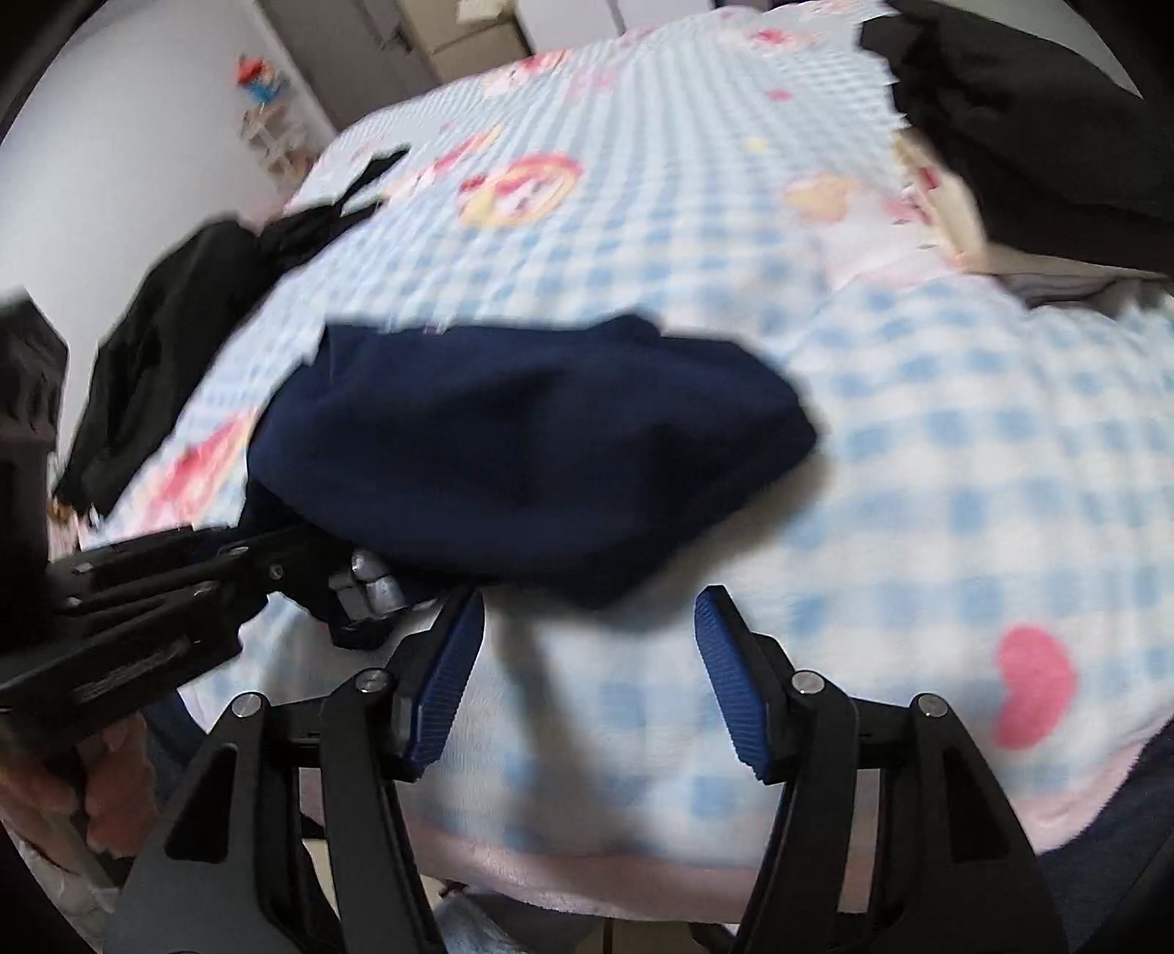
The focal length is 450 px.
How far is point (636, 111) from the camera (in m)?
0.360
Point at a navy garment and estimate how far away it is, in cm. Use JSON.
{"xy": [556, 461], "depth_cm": 12.5}
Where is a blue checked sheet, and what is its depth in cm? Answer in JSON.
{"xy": [572, 759], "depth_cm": 11.1}
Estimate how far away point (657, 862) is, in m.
0.092
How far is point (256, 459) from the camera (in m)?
0.120
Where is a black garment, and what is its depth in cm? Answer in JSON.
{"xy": [221, 266], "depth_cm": 39.7}
